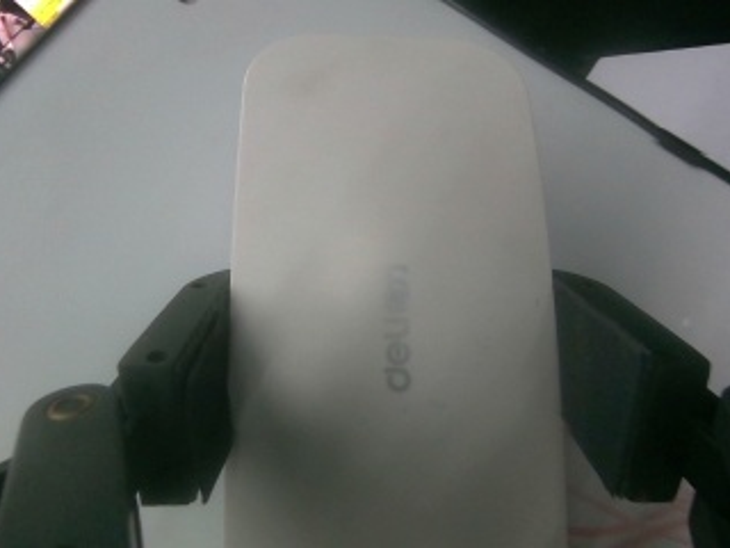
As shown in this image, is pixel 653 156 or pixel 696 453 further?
pixel 653 156

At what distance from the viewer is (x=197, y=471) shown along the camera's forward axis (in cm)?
7.1

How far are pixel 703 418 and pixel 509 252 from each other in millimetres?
39

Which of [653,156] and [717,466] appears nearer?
[717,466]

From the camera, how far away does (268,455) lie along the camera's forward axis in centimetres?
8.2

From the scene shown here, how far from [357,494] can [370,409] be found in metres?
0.01

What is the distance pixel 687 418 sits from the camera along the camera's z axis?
0.07 meters

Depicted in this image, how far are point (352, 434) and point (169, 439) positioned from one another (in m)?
0.03

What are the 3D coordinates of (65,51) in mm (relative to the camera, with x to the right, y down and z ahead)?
(-80, -59, 127)

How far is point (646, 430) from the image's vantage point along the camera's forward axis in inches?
2.77

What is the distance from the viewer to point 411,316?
0.291 feet

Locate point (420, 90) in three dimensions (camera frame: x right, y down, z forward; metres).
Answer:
(0.011, -0.037, 0.101)

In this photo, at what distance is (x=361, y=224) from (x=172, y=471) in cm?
5.1

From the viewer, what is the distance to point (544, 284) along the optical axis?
93mm

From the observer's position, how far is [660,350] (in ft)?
0.23

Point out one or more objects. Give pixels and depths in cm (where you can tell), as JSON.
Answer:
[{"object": "eraser", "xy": [388, 297], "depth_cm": 8.9}, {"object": "whiteboard", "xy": [65, 206]}]

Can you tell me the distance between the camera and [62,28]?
0.13m

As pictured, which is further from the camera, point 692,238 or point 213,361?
point 692,238
